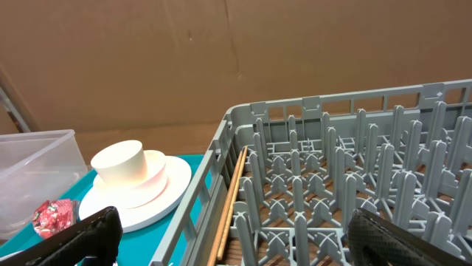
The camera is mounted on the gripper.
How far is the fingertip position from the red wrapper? Approx. 411 millimeters.
